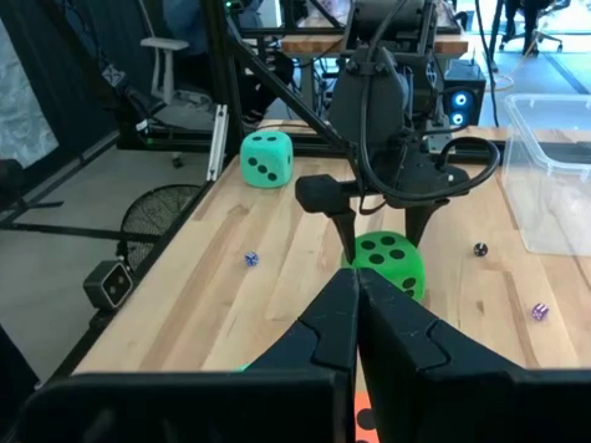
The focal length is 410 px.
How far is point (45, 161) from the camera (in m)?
2.430
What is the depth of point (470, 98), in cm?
229.6
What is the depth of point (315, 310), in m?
0.078
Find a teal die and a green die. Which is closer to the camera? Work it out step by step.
Teal die: pixel (266, 148), depth ≈ 69.6 cm
Green die: pixel (388, 254), depth ≈ 45.3 cm
Depths: 45.3 < 69.6
Closer to the camera: green die
